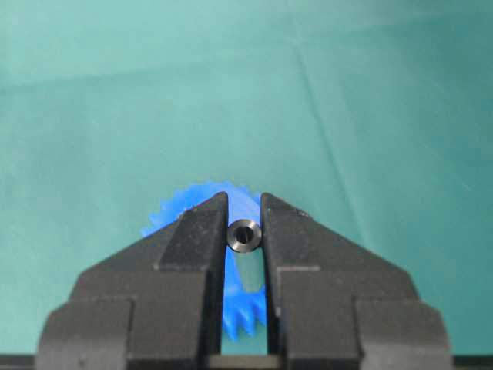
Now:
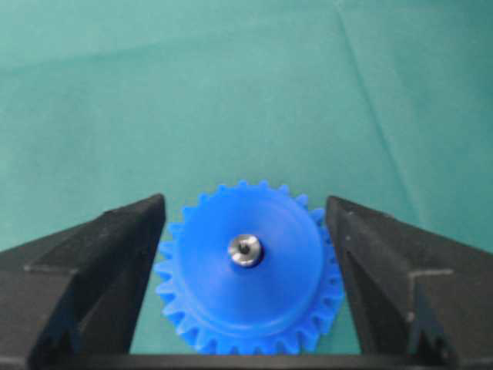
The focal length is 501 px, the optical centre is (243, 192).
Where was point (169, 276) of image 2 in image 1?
hidden
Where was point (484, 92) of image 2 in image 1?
[414, 118]
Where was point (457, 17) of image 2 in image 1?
[396, 56]
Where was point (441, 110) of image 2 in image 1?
[378, 132]
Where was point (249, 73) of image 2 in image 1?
[223, 96]
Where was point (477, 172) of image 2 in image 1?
[405, 182]
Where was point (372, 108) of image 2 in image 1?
[322, 128]
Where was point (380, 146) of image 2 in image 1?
[327, 159]
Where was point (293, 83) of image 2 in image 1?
[258, 106]
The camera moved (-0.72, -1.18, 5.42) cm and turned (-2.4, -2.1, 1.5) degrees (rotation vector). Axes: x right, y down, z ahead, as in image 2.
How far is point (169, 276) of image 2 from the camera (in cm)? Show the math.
In image 1: hidden, so can't triangulate
Depth ~ 20.7 cm
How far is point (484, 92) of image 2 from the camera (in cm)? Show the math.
In image 1: (414, 118)
Lens distortion: small
Corrected for the turn = (414, 118) rotated by (2.4, 2.1, -1.5) degrees = (434, 90)
Disparity in x = 434 - 484 = -50 px
Pixels from centre = 434 - 243 = 191 px
Depth = (focal length * move right - pixels from centre * move ahead) / disparity = (501 * (-0.72) - 191 * 5.42) / (-50) = (-360.72 - 1035.22) / (-50) = -1395.94 / (-50) = 27.9 cm
